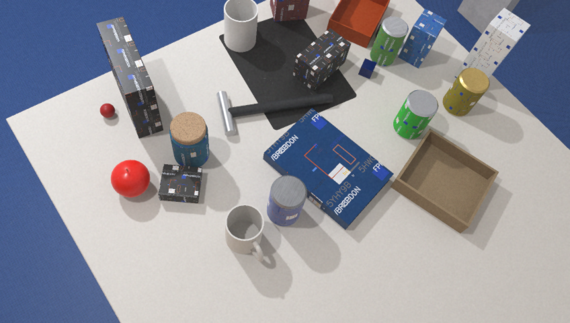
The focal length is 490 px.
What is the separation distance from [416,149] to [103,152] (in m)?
0.710

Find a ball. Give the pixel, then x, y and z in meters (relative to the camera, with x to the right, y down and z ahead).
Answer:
(107, 110), at (-0.401, -0.115, 1.095)

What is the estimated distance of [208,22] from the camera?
8.093 ft

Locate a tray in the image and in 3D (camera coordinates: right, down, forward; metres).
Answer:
(445, 181), at (0.376, 0.047, 1.138)

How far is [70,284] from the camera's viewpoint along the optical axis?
5.982ft

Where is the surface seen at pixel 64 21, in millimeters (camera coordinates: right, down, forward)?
(-1080, -686, 2373)

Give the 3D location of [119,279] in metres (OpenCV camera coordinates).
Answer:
(-0.328, 0.234, 0.961)

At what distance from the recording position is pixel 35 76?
7.268 feet

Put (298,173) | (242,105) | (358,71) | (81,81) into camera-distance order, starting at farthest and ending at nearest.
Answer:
(81,81) > (358,71) > (242,105) > (298,173)

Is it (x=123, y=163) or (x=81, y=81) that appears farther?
(x=81, y=81)

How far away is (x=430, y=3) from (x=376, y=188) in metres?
1.970

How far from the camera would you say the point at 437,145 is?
46.06 inches

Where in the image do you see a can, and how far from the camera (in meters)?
(286, 200), 0.957 meters

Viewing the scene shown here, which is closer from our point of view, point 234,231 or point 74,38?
point 234,231

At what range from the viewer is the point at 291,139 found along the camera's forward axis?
43.63 inches

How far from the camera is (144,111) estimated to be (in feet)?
3.364

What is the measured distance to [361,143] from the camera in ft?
3.816

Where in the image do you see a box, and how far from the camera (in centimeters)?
(495, 43), 113.5 centimeters

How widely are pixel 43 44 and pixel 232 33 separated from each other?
1.522 meters

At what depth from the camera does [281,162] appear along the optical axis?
1.079 meters

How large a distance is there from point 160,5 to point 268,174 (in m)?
1.718
